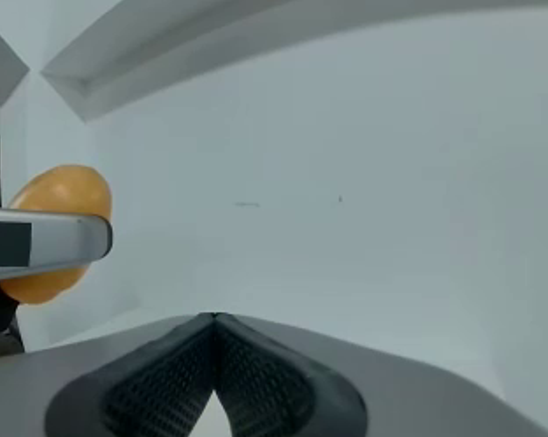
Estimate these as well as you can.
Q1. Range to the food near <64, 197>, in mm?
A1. 113 mm.

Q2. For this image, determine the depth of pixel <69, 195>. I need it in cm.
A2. It's 11.5 cm away.

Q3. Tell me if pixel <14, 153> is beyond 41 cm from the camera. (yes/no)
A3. Yes.

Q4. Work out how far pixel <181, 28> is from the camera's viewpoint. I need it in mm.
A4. Depth: 492 mm.

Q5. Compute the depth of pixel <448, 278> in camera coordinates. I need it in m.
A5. That's 0.395 m.

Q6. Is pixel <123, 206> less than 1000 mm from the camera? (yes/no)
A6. Yes.

